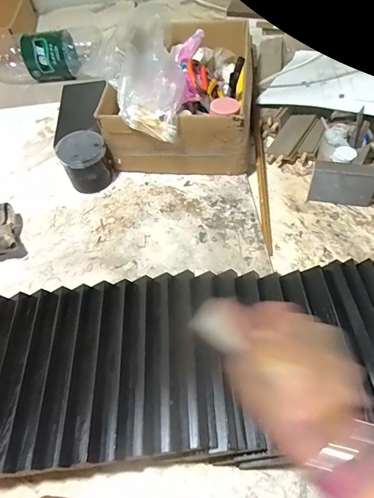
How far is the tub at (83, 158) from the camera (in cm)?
63.9
